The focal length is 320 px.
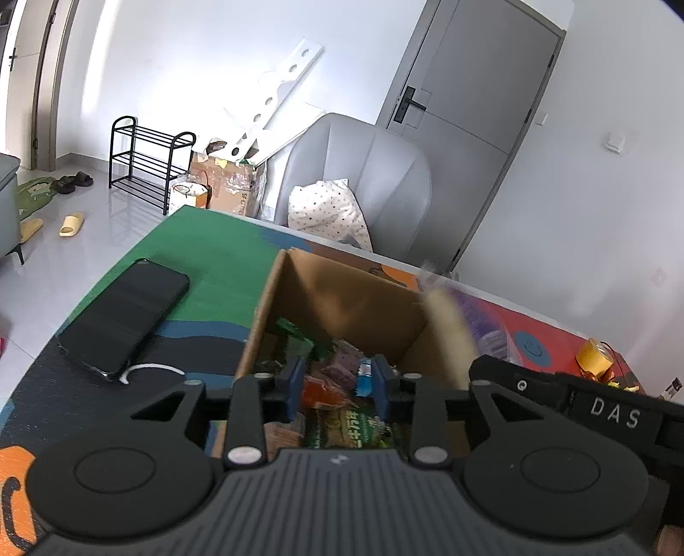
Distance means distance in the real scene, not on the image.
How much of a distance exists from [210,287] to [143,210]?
175.7cm

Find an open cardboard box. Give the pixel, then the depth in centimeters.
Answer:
[342, 299], 28.0 centimeters

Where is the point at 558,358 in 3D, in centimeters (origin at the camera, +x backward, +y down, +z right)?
(-48.2, 13.4, 41.7)

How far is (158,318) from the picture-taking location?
26.7 cm

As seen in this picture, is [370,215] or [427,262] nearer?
[370,215]

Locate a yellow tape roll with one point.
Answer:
(592,353)

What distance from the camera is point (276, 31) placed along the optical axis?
134.0cm

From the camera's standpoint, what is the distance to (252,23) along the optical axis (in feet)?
4.287

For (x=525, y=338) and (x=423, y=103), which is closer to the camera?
(x=525, y=338)

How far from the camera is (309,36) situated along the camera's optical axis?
136.4 centimetres

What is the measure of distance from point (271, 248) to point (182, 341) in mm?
214

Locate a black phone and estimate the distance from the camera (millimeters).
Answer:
(124, 317), 249 millimeters

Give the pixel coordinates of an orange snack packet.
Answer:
[321, 394]

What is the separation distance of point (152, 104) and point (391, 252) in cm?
185.1

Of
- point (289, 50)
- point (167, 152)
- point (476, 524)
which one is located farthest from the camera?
point (167, 152)

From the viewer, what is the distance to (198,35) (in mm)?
1331

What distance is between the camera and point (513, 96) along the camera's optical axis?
1.444 meters

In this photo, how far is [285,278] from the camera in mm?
270

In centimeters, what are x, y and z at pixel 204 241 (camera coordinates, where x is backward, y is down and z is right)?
(-40.4, -6.1, -18.0)

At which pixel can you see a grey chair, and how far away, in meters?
[355, 170], 0.988 meters

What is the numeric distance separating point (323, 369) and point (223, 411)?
17.6cm

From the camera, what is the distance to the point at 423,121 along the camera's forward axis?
1619 millimetres
